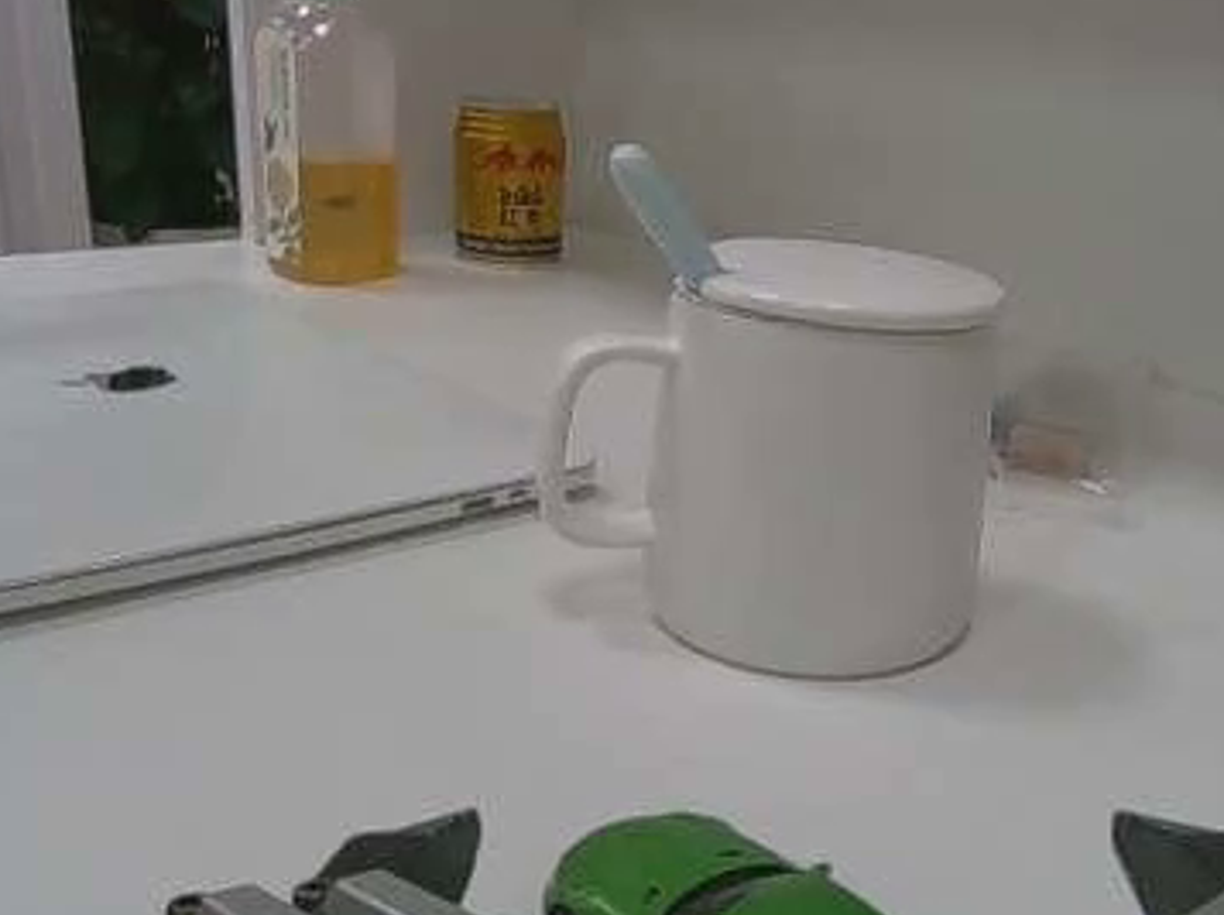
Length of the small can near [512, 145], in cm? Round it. 9 cm
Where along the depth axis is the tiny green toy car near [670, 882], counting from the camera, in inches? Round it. 9 in
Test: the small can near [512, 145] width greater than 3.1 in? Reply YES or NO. NO
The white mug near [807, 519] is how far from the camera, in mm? 326 mm
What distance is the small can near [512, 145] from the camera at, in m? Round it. 0.76 m
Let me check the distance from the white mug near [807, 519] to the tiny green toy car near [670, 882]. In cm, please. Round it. 12 cm
